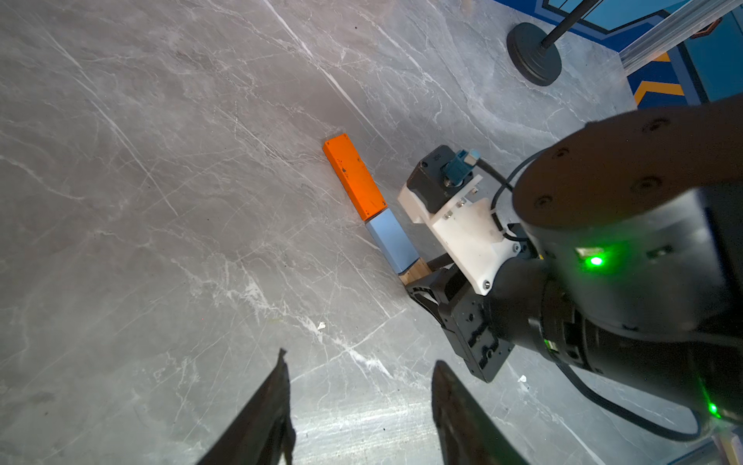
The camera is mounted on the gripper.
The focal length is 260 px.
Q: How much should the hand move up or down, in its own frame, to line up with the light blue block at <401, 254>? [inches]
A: down by 2.3 inches
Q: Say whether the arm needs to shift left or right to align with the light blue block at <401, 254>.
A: right
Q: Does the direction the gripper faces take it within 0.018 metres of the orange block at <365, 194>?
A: yep
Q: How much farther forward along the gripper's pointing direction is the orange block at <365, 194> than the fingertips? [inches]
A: 7.9 inches
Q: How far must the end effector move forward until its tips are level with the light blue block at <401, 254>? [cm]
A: 17.1 centimetres
